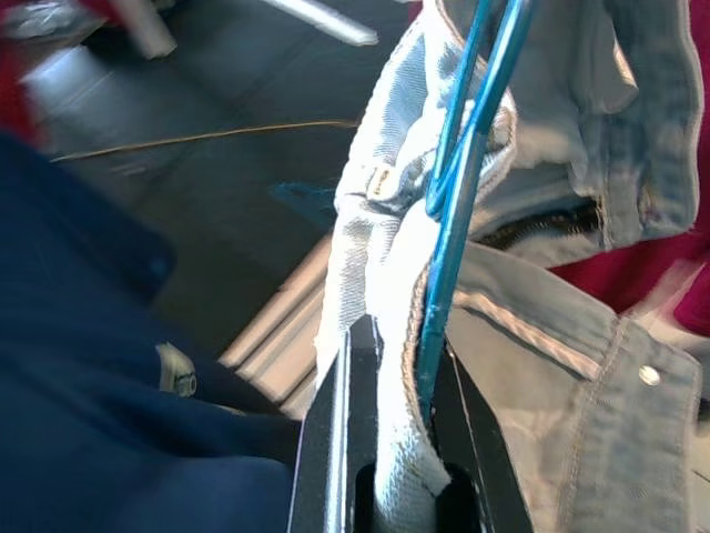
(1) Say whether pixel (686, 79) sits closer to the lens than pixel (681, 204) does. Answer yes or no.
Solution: Yes
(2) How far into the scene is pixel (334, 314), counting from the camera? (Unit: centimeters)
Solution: Its depth is about 12.8 cm.
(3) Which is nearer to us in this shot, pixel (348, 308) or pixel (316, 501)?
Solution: The nearer one is pixel (316, 501).
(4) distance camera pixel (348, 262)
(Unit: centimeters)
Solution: 13.0 cm from the camera.
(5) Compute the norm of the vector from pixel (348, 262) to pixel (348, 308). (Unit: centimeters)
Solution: It's about 1.4 cm.
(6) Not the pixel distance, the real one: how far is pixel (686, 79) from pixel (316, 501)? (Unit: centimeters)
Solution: They're about 14.9 cm apart.
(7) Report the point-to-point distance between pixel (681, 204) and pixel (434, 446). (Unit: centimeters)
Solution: Approximately 13.9 cm.
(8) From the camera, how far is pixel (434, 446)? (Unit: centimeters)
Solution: Around 6.6 cm.
